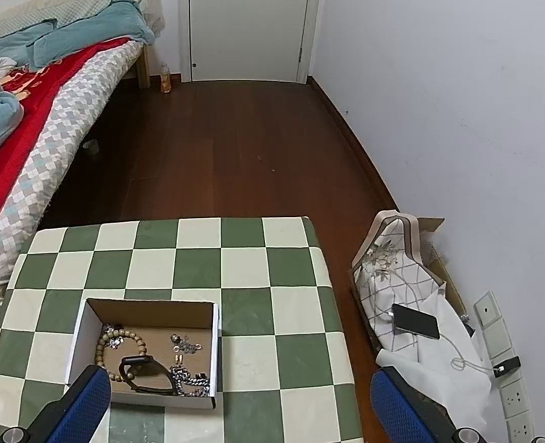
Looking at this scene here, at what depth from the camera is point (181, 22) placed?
1702 millimetres

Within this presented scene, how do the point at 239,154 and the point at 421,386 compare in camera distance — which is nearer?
the point at 421,386

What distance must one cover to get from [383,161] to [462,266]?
2.049 feet

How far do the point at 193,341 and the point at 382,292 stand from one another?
1.728 ft

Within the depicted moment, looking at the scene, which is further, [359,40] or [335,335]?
[359,40]

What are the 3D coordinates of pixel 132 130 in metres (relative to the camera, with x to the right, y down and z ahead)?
(-0.729, -0.519, 1.531)

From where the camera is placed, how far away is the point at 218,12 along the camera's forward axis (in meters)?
1.705

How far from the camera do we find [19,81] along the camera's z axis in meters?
1.064

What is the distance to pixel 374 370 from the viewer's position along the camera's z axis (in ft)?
2.606

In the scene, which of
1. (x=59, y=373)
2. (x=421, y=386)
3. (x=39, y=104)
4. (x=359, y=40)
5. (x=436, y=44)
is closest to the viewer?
(x=59, y=373)

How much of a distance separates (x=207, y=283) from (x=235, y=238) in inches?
3.82

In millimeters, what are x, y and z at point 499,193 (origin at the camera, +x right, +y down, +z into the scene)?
(595, -104, 668)

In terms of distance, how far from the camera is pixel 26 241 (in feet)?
1.498

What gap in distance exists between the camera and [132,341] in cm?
36.3

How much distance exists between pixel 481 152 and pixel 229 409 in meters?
0.868

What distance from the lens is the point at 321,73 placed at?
1919 mm

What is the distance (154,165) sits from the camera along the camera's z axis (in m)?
1.321

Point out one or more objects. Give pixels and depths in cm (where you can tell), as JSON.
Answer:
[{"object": "shallow cardboard box", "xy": [79, 334], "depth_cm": 29.8}, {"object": "white door", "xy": [252, 3]}, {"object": "phone", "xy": [415, 322], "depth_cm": 69.9}, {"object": "silver chain", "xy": [190, 381]}, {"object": "bottle", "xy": [166, 80], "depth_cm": 188.4}, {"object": "black watch", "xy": [145, 369], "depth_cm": 33.9}]
